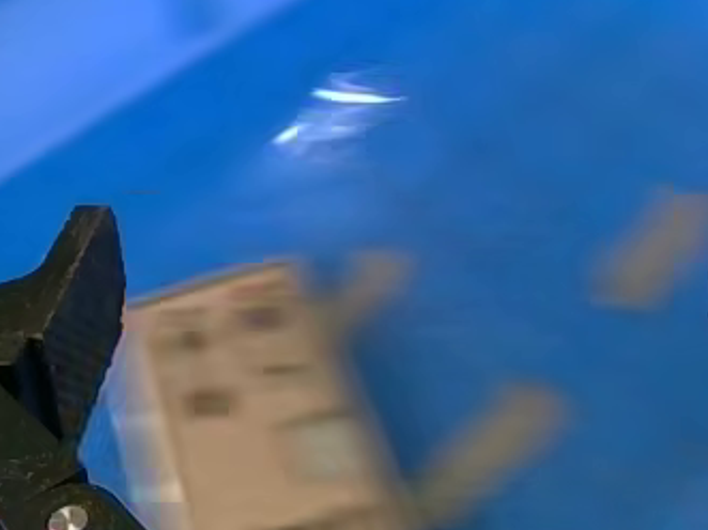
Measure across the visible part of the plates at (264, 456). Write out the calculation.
True size ~ 4.5 cm
Edges: (160, 492), (369, 421)
Apparent size = sqrt((369 - 160)**2 + (492 - 421)**2) = 221 px
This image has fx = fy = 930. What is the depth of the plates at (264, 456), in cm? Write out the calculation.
Depth = focal length * true size / apparent size = 930 * 4.5 / 221 = 18.9 cm
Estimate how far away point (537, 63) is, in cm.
30.4
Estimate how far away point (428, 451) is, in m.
0.22
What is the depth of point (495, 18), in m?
0.32
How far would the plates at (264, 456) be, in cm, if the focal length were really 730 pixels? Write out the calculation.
Depth = focal length * true size / apparent size = 730 * 4.5 / 221 = 14.9 cm
